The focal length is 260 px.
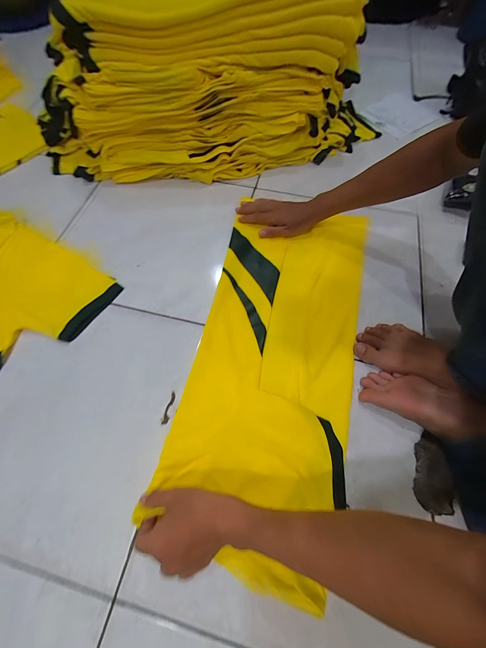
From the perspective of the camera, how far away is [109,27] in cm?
44.5

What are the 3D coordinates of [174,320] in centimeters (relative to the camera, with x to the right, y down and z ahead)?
(-13.3, -0.7, 49.9)

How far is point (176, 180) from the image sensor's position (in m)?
0.66

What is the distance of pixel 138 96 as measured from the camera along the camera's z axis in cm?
51.4

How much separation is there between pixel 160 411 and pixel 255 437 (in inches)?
6.46

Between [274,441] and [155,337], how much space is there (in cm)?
28.0

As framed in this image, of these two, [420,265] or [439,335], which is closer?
[439,335]

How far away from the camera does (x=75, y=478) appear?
1.301 feet

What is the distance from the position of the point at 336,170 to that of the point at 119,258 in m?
0.60

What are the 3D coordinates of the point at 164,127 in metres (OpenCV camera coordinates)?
(-0.175, -0.435, 0.570)

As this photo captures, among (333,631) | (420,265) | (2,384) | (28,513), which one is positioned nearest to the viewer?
(333,631)

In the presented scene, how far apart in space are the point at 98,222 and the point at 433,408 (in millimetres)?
743

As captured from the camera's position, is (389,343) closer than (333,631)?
No

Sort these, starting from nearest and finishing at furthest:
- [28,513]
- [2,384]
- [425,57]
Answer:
[28,513] → [2,384] → [425,57]

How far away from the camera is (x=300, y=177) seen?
667 mm

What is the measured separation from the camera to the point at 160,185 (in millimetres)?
655

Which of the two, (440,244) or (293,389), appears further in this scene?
(440,244)

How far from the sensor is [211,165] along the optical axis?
0.62 metres

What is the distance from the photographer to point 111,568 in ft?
1.13

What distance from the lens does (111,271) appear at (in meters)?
0.54

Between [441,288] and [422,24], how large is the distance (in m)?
1.06

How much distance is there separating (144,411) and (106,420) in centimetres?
6.4

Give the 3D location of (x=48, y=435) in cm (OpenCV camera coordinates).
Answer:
(-31.8, 18.2, 41.8)
